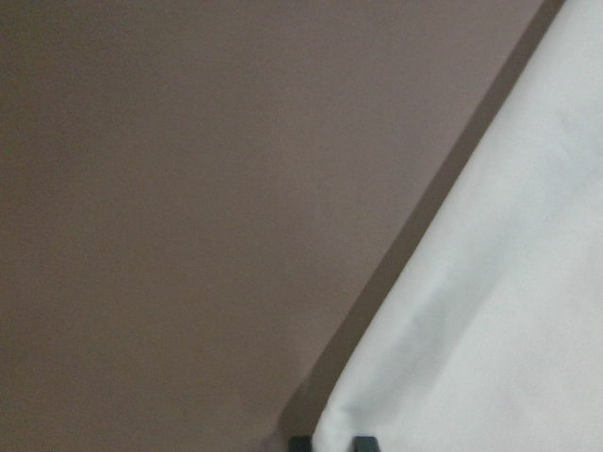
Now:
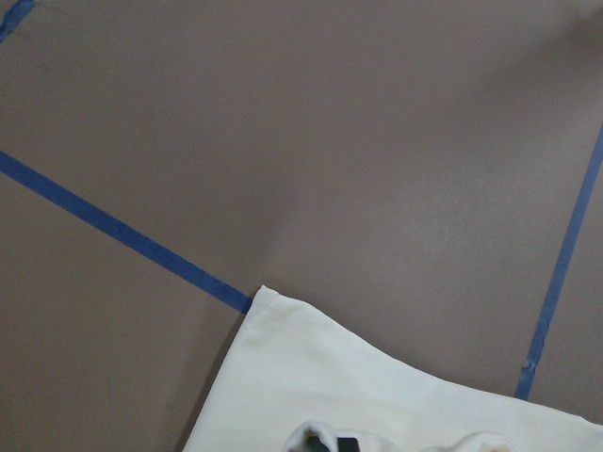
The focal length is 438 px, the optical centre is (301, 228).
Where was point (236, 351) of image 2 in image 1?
out of view
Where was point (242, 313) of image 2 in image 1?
out of view
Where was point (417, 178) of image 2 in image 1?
out of view
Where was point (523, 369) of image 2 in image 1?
out of view
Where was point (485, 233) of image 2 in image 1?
out of view
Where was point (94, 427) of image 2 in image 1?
out of view
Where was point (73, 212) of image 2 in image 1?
out of view
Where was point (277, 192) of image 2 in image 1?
out of view
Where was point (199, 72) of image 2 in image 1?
out of view
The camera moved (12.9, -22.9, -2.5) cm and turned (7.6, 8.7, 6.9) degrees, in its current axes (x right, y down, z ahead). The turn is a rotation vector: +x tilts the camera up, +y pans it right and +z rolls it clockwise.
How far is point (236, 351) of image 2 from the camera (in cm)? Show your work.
Same point in image 1: out of view, so can't triangulate
Depth ~ 24.8 cm
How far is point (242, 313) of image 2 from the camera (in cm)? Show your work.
Same point in image 1: out of view, so can't triangulate
Depth ~ 25.6 cm
